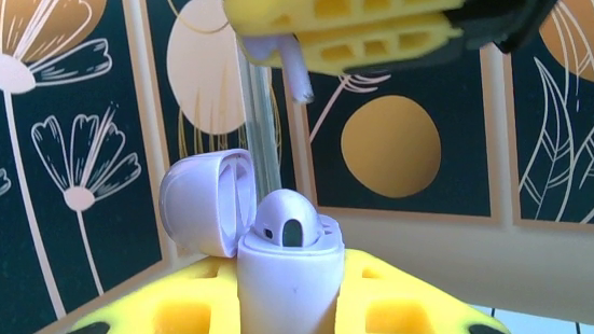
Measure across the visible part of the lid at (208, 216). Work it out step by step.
Actual span ≈ 2.0 cm
Opposite edges: (208, 153), (208, 254)
Apparent span = 254 - 153 = 101 px
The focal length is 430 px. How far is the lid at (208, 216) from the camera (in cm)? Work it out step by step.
Depth = focal length × actual span / apparent span = 430 × 2.0 / 101 = 8.5 cm
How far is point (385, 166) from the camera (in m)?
0.749
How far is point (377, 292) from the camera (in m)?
0.072
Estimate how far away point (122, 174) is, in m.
0.596
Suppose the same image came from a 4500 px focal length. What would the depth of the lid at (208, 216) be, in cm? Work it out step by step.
Depth = focal length × actual span / apparent span = 4500 × 2.0 / 101 = 89.1 cm
